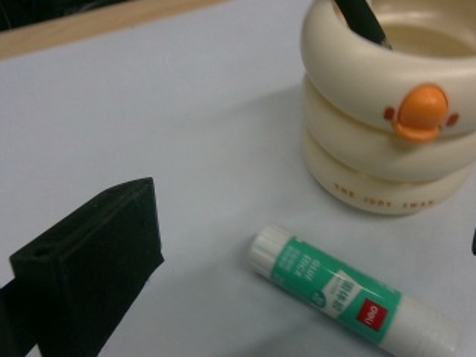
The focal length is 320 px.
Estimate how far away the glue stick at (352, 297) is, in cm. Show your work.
Real size ≈ 2.3 cm
Endpoints: (340, 321), (365, 275)
Apparent size = √((365 − 340)² + (321 − 275)²) = 52 px
Distance from the camera = focal length × real size ÷ apparent size = 320 × 2.3 ÷ 52 = 14.2 cm
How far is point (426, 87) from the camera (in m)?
0.11
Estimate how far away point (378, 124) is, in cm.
13.1
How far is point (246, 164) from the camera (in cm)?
21.4
